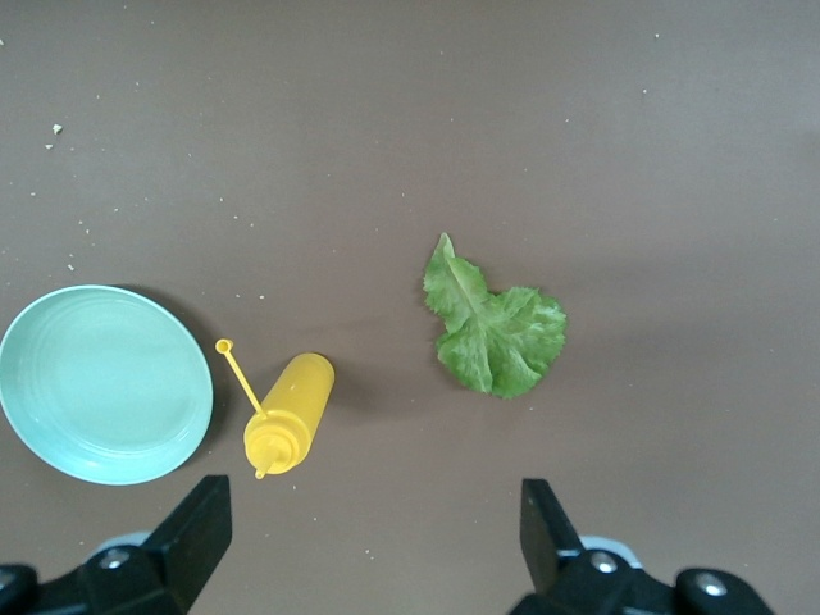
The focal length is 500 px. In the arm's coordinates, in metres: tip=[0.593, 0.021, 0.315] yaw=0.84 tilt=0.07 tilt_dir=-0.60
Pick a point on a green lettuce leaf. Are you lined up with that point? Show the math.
Green lettuce leaf: at (502, 340)
Where the gripper would land: (395, 312)
Error right in the picture: about 0.102 m
Error up in the picture: about -0.027 m
Picture right, in the arm's axes = (cos(yaw), sin(yaw)) = (cos(0.84), sin(0.84)) = (0.667, 0.745)
Picture up, in the arm's axes = (-sin(yaw), cos(yaw)) = (-0.745, 0.667)
Move = error right * picture right + error up * picture up = 0.102 * (0.667, 0.745) + (-0.027) * (-0.745, 0.667) = (0.088, 0.058) m
New position = tip + move = (0.593, 0.021) + (0.088, 0.058) = (0.681, 0.079) m
Length of the move = sqrt(0.088^2 + 0.058^2) = 0.105 m
Lined up (within 0.02 m)? 0.105 >= 0.02, so no
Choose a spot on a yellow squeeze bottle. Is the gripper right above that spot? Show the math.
Yellow squeeze bottle: at (283, 426)
Where the gripper would land: (395, 312)
Error right in the picture: about -0.076 m
Error up in the picture: about -0.052 m
Picture right, in the arm's axes = (cos(yaw), sin(yaw)) = (cos(0.84), sin(0.84)) = (0.667, 0.745)
Picture up, in the arm's axes = (-sin(yaw), cos(yaw)) = (-0.745, 0.667)
Move = error right * picture right + error up * picture up = -0.076 * (0.667, 0.745) + (-0.052) * (-0.745, 0.667) = (-0.012, -0.091) m
New position = tip + move = (0.593, 0.021) + (-0.012, -0.091) = (0.581, -0.070) m
Length of the move = sqrt((-0.012)^2 + (-0.091)^2) = 0.092 m
Lined up (within 0.02 m)? 0.092 >= 0.02, so no
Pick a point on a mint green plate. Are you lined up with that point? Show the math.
Mint green plate: at (106, 391)
Where the gripper would land: (395, 312)
Error right in the picture: about -0.283 m
Error up in the picture: about -0.075 m
Picture right, in the arm's axes = (cos(yaw), sin(yaw)) = (cos(0.84), sin(0.84)) = (0.667, 0.745)
Picture up, in the arm's axes = (-sin(yaw), cos(yaw)) = (-0.745, 0.667)
Move = error right * picture right + error up * picture up = -0.283 * (0.667, 0.745) + (-0.075) * (-0.745, 0.667) = (-0.133, -0.261) m
New position = tip + move = (0.593, 0.021) + (-0.133, -0.261) = (0.460, -0.240) m
Length of the move = sqrt((-0.133)^2 + (-0.261)^2) = 0.293 m
Lined up (within 0.02 m)? 0.293 >= 0.02, so no
